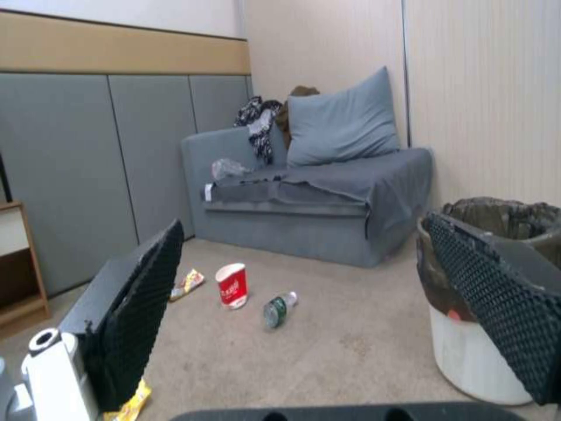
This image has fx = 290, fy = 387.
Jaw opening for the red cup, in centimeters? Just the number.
10

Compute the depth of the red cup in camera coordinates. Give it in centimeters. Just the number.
101

